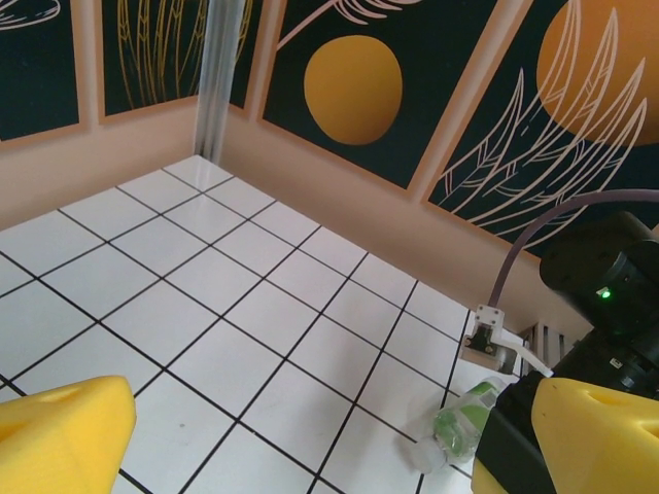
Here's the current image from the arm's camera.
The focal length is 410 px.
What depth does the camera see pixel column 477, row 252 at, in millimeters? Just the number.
719
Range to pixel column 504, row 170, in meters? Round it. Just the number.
0.64
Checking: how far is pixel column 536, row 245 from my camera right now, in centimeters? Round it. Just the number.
67
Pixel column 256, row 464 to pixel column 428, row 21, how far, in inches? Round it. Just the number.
24
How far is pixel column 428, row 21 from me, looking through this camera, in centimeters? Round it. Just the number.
59
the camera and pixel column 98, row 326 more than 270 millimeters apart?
yes
